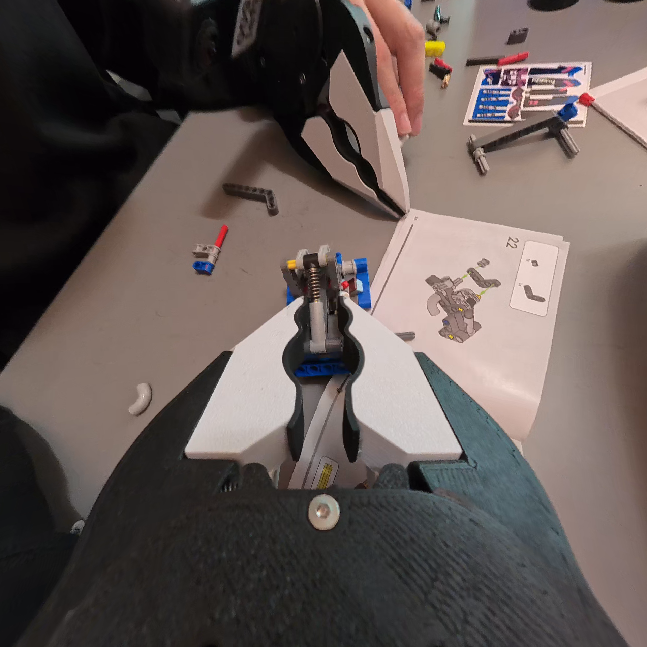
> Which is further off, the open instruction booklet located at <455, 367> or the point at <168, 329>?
point at <168, 329>
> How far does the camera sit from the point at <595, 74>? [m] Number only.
0.221
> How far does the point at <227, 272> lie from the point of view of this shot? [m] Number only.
0.222
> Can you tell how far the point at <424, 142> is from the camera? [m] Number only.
0.232
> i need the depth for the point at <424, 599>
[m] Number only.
0.040
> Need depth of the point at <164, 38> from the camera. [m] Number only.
0.138
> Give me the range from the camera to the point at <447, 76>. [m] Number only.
0.249
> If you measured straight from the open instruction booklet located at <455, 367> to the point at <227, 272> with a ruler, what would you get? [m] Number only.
0.180
